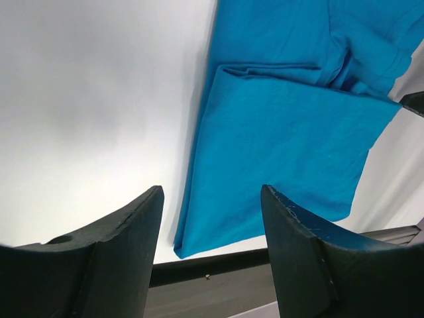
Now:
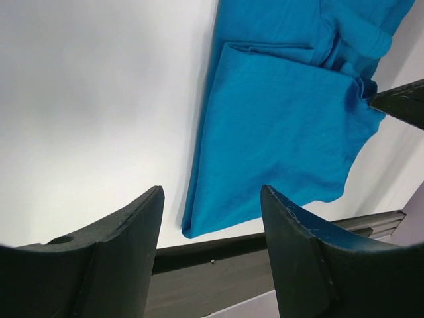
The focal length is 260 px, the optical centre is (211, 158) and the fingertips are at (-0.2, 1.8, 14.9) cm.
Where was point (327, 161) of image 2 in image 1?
[333, 181]
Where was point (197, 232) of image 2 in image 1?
[189, 253]
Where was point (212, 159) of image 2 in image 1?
[205, 183]
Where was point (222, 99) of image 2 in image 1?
[215, 122]
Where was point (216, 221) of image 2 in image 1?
[210, 242]
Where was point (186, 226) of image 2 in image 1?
[178, 245]
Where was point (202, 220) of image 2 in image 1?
[194, 241]
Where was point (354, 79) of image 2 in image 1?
[367, 99]
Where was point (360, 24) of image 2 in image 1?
[374, 43]
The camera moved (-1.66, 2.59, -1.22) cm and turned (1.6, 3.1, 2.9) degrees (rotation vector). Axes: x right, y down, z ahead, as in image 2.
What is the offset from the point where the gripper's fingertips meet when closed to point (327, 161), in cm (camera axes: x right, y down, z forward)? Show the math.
Match in image 1: (333, 181)
Lens distortion: small
Corrected for the turn = (333, 181) rotated by (-1.6, -3.1, -2.9) degrees = (318, 182)
Disparity in y = 182 - 161 = 21 px
Pixels from centre = 182 - 158 = 24 px
Depth = (focal length * move down - pixels from centre * move ahead) / disparity = (260 * 2.59 - 24 * (-1.22)) / 21 = (673.4 - (-29.28)) / 21 = 702.68 / 21 = 33.5 cm
Right of the camera = (x - centre x) * depth / focal length = (327 - 211) * 33.5 / 260 = 14.9 cm
Down from the camera = (y - centre y) * depth / focal length = (161 - 158) * 33.5 / 260 = 0.4 cm
From the fingertips = (right, down, depth) - fingertips = (14.9, 0.4, 33.5) - (-0.2, 1.8, 14.9) = (15.1, -1.4, 18.6) cm
Would closing now pinch that exact spot? no
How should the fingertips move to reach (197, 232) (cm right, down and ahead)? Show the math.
Match in image 1: (189, 253)
Lens distortion: small
Corrected for the turn = (189, 253) rotated by (-1.6, -3.1, -2.9) degrees = (180, 263)
Disparity in y = 263 - 232 = 31 px
Pixels from centre = 263 - 158 = 105 px
Depth = (focal length * move down - pixels from centre * move ahead) / disparity = (260 * 2.59 - 105 * (-1.22)) / 31 = (673.4 - (-128.1)) / 31 = 801.5 / 31 = 25.9 cm
Right of the camera = (x - centre x) * depth / focal length = (197 - 211) * 25.9 / 260 = -1.4 cm
Down from the camera = (y - centre y) * depth / focal length = (232 - 158) * 25.9 / 260 = 7.4 cm
From the fingertips = (right, down, depth) - fingertips = (-1.4, 7.4, 25.9) - (-0.2, 1.8, 14.9) = (-1.2, 5.6, 11.0) cm
Would closing now pinch that exact spot? no
